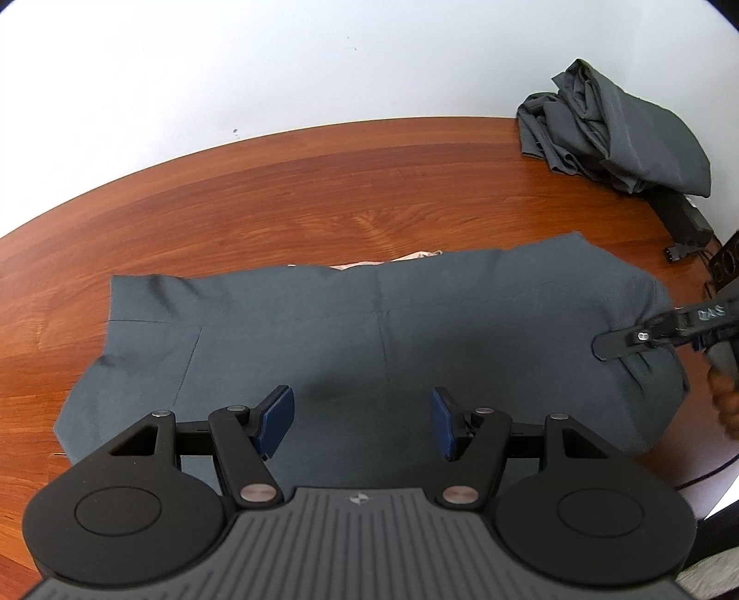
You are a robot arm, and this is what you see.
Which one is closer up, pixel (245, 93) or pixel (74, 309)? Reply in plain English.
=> Pixel (74, 309) is nearer the lens.
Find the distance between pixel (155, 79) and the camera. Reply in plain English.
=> It's about 357mm away.
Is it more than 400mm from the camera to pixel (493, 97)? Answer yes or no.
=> yes
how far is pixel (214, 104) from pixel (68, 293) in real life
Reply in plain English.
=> Looks like 357mm.
